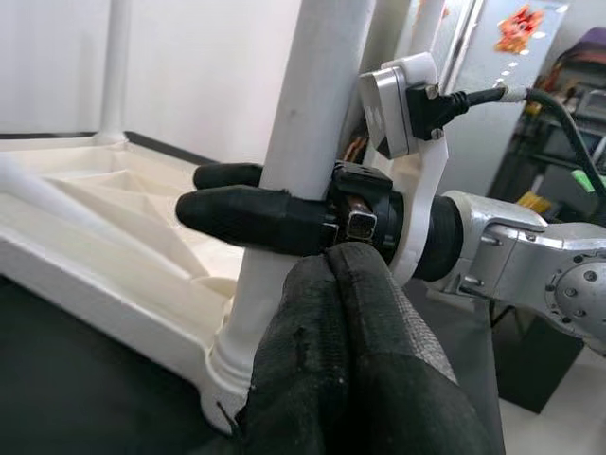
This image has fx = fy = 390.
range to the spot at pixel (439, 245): 19.7 centimetres
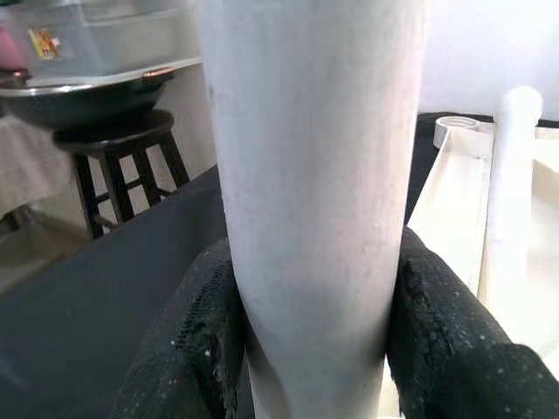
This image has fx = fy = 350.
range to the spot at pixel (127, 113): 74.2 centimetres
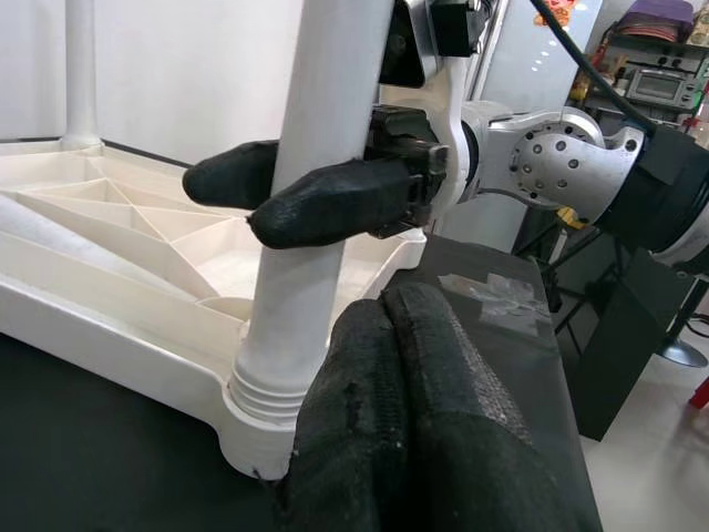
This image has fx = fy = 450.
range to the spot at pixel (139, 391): 22.2 centimetres
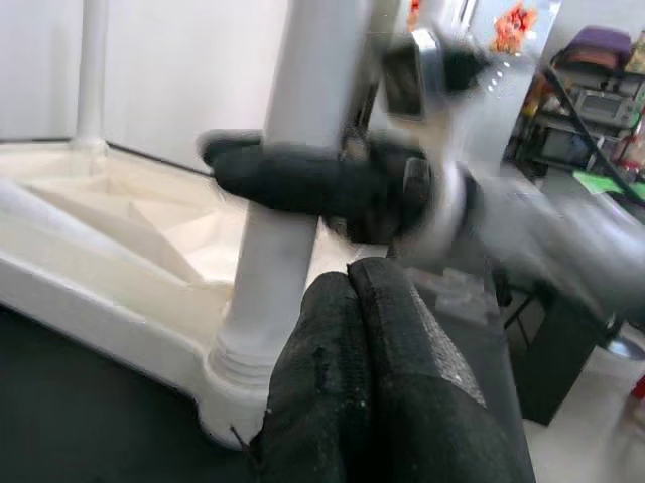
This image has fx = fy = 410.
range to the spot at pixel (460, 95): 19.9 centimetres
